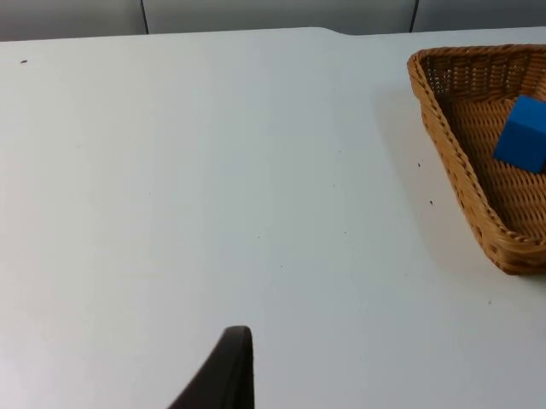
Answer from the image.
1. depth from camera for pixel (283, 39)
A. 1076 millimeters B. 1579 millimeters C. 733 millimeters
C. 733 millimeters
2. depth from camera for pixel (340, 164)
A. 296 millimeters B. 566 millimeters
B. 566 millimeters
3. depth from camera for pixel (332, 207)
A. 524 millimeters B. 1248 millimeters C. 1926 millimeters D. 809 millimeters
A. 524 millimeters
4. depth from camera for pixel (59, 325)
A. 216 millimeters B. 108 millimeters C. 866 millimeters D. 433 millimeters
D. 433 millimeters
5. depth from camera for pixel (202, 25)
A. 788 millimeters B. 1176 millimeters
A. 788 millimeters
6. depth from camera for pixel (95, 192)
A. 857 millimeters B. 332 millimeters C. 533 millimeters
C. 533 millimeters
